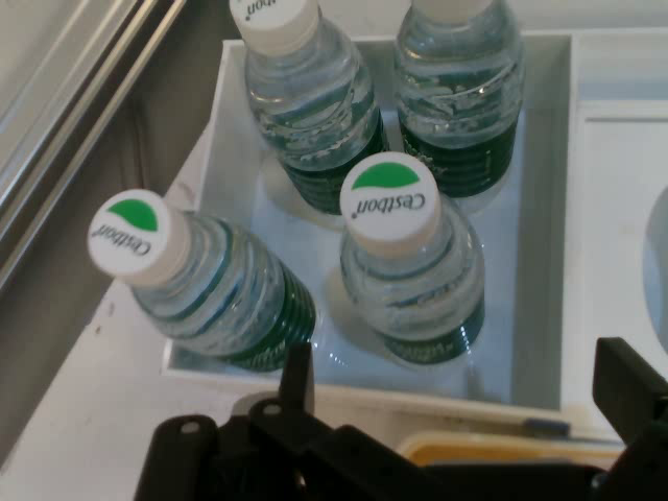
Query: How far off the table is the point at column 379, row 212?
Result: 19.2 centimetres
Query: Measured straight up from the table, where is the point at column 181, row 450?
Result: 26.8 centimetres
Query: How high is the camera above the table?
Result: 37.8 centimetres
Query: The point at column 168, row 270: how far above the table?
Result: 18.1 centimetres
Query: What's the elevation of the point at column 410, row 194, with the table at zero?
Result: 19.3 centimetres
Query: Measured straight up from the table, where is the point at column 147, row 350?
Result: 0.0 centimetres
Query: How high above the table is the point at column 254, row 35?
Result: 18.7 centimetres
